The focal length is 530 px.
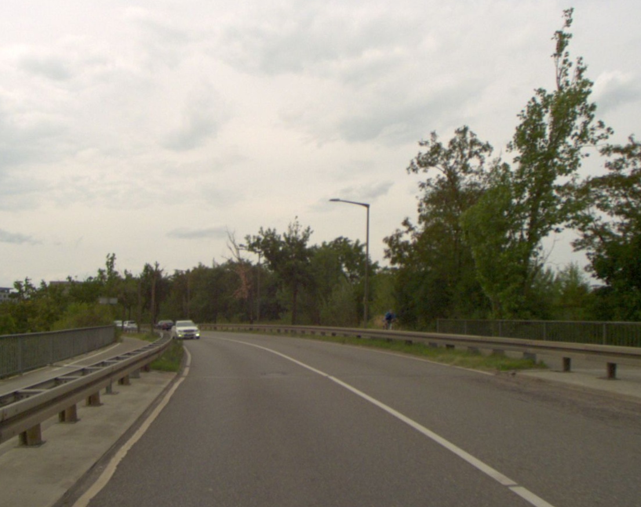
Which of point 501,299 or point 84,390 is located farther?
point 501,299

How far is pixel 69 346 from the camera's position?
1555 centimetres

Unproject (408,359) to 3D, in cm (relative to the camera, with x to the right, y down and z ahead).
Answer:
(260, 325, 1616)

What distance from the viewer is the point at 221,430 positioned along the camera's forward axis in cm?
731

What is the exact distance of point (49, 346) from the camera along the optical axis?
44.8ft

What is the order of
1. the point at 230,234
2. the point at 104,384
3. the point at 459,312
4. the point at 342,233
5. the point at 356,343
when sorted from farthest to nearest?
the point at 342,233, the point at 230,234, the point at 459,312, the point at 356,343, the point at 104,384

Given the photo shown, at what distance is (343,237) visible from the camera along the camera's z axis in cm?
7114

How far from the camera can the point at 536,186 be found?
19632 mm

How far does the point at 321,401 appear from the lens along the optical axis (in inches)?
352

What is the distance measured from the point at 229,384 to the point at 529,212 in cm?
1307

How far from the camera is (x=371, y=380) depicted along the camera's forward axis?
38.1 feet

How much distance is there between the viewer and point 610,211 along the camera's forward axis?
21261 mm

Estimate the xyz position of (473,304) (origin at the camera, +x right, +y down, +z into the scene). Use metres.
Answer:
(6.56, 2.34, 23.89)

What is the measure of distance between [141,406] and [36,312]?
54.9 m

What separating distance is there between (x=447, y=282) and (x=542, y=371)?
1812 cm

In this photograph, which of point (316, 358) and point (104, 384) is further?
point (316, 358)

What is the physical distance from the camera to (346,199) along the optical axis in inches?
1379

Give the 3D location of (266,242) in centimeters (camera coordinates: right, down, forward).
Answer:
(-448, -73, 4169)

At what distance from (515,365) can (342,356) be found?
6.50 meters

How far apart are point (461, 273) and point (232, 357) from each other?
13.8 meters

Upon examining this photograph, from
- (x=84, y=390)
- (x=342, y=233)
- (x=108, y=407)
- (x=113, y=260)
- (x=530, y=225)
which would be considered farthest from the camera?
(x=342, y=233)

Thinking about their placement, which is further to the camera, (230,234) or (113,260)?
(113,260)

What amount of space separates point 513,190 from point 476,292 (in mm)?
6014
